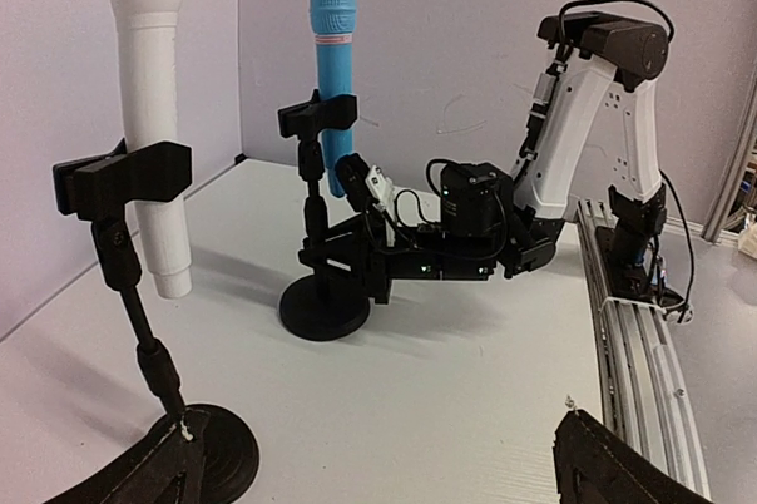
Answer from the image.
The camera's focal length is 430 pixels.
up-down alignment to the white microphone at 154,118, tool frame (cm; count down as positive) ... -5.0
the light blue microphone at 332,68 camera distance (cm) ... 39.7
the white microphone at 154,118 approach depth from the jaw tips (cm) ... 15.4
the light blue microphone at 332,68 sideways distance from gripper (cm; positive means right) ... -4.7
sideways move to the white microphone at 154,118 (cm; count right as positive) ... -12.6
